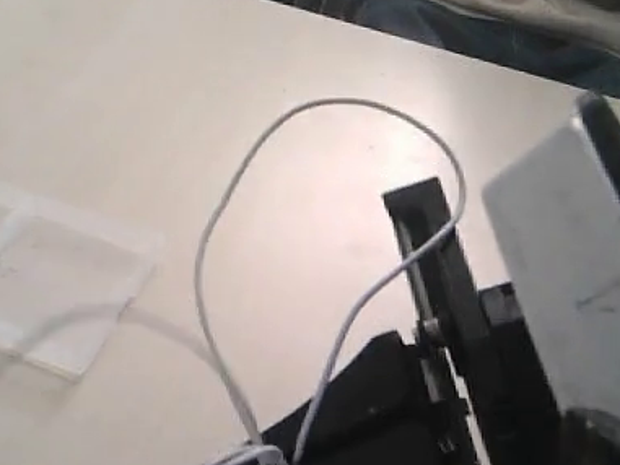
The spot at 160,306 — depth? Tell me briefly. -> 47.8 cm, roughly.
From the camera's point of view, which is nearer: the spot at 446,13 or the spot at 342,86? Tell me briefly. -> I'd say the spot at 342,86.
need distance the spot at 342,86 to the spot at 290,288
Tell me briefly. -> It's about 26.0 cm.
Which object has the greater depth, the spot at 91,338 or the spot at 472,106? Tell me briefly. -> The spot at 472,106 lies farther out.
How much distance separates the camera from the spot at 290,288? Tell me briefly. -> 51.1 cm or so.
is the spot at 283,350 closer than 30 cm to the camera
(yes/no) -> No
